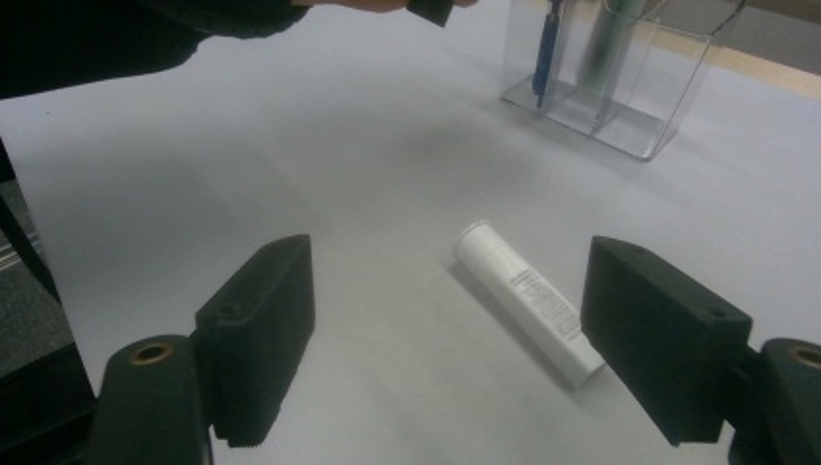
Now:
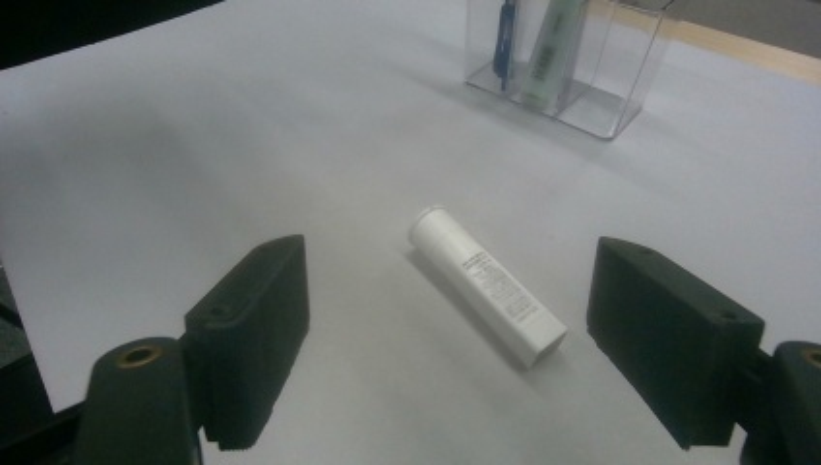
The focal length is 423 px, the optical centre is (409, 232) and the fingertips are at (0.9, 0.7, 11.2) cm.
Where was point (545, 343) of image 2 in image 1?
[596, 364]
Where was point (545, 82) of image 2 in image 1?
[580, 100]
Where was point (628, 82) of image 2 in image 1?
[669, 104]
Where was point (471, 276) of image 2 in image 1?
[519, 292]
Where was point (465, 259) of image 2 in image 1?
[512, 276]
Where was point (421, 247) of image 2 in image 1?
[465, 261]
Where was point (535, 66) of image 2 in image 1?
[576, 86]
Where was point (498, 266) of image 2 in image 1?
[546, 284]
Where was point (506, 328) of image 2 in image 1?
[555, 346]
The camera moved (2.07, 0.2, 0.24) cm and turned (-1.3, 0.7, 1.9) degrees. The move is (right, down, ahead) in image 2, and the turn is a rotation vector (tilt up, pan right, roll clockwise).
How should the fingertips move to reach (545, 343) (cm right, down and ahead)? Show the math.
Match in image 1: (596, 364)
Lens distortion: small
With the camera's turn undone = (596, 364) rotated by (1.3, -0.7, -1.9) degrees = (593, 347)
Parallax in x = 593 - 545 = 48 px
Pixels from centre = 593 - 409 = 184 px
Depth = (focal length * move right - pixels from centre * move ahead) / parallax = (423 * 2.07 - 184 * 0.24) / 48 = (875.61 - 44.16) / 48 = 831.45 / 48 = 17.3 cm
Right of the camera = (x - centre x) * depth / focal length = (545 - 409) * 17.3 / 423 = 5.6 cm
Down from the camera = (y - centre y) * depth / focal length = (343 - 232) * 17.3 / 423 = 4.5 cm
Offset = (right, down, depth) - fingertips = (5.6, 4.5, 17.3) - (0.9, 0.7, 11.2) = (4.7, 3.8, 6.1) cm
Between the fingers? no
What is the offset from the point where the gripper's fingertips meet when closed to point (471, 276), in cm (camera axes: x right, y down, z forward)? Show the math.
Match in image 1: (519, 292)
Lens distortion: small
With the camera's turn undone = (519, 292) rotated by (1.3, -0.7, -1.9) degrees = (515, 279)
Parallax in x = 515 - 471 = 44 px
Pixels from centre = 515 - 409 = 106 px
Depth = (focal length * move right - pixels from centre * move ahead) / parallax = (423 * 2.07 - 106 * 0.24) / 44 = (875.61 - 25.44) / 44 = 850.17 / 44 = 19.3 cm
Right of the camera = (x - centre x) * depth / focal length = (471 - 409) * 19.3 / 423 = 2.8 cm
Down from the camera = (y - centre y) * depth / focal length = (276 - 232) * 19.3 / 423 = 2.0 cm
Offset = (right, down, depth) - fingertips = (2.8, 2.0, 19.3) - (0.9, 0.7, 11.2) = (1.9, 1.3, 8.1) cm
Between the fingers? no
